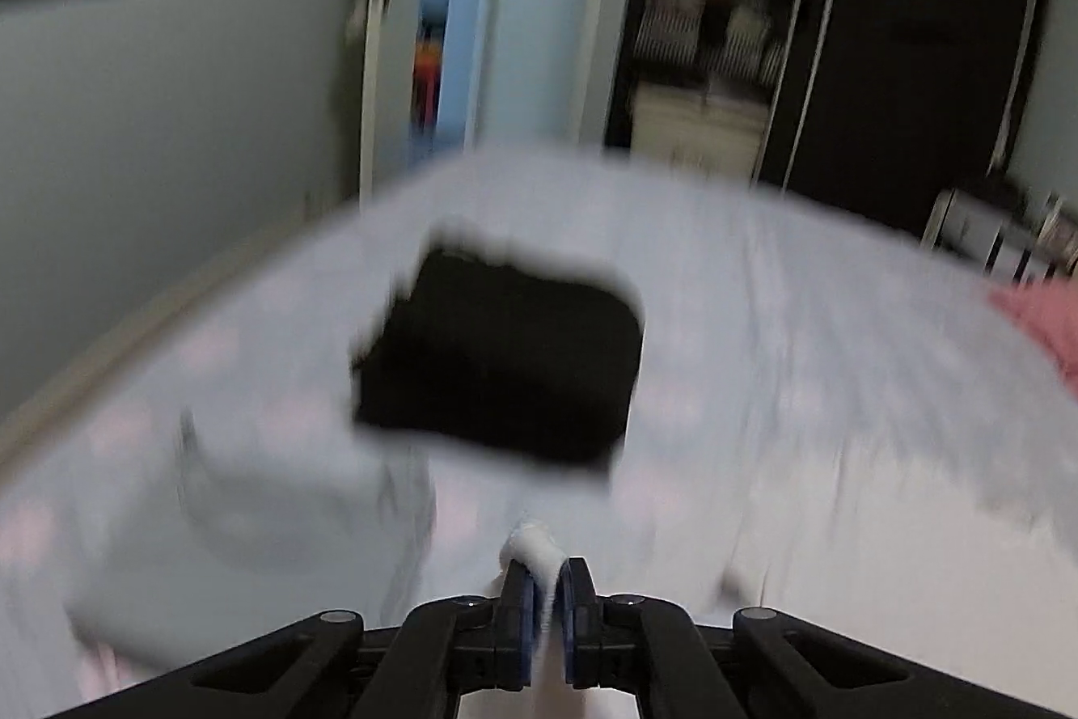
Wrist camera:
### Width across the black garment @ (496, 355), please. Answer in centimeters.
21.1 cm

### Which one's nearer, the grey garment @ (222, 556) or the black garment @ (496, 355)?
The grey garment is nearer the lens.

